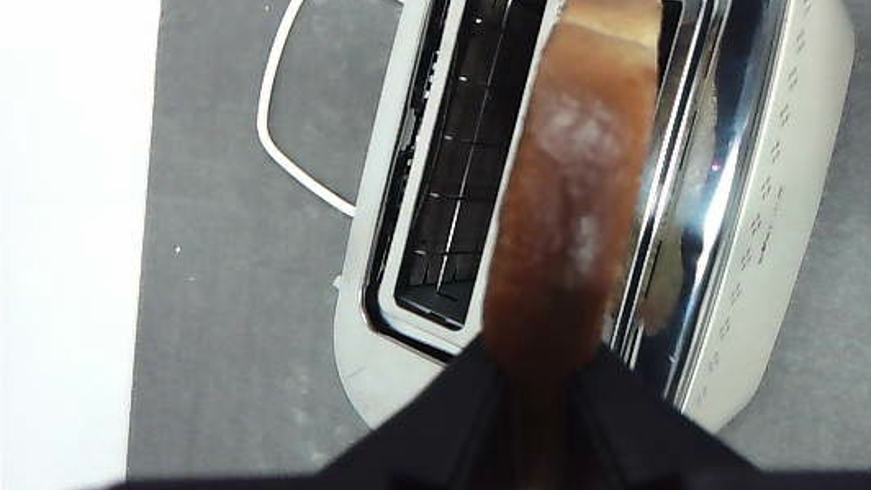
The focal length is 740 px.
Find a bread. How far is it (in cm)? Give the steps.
Position in the image: (573, 181)
Edges: (515, 162), (636, 188)
Size in pixels = √((636 − 515)² + (188 − 162)²) = 124 px
Real size ≈ 1.6 cm
Depth = focal length × real size ÷ size in pixels = 740 × 1.6 ÷ 124 = 9.5 cm
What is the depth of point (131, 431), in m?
0.667
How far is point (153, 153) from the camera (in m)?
0.672
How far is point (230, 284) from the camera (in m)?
0.616
